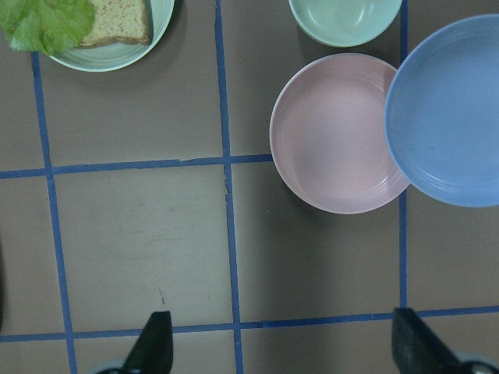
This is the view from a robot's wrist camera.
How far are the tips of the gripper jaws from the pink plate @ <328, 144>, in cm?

35.9

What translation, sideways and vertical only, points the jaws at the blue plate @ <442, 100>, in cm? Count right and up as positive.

18.4, 12.3

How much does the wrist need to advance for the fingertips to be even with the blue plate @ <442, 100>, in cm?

23.2

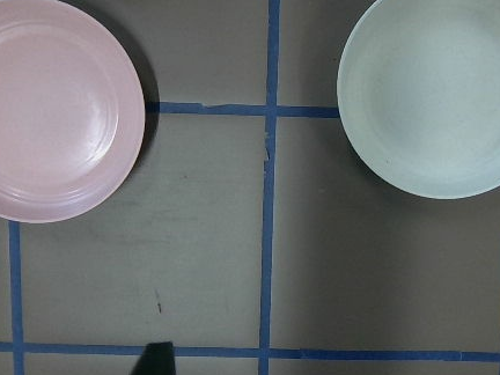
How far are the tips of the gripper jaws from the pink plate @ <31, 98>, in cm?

43.5

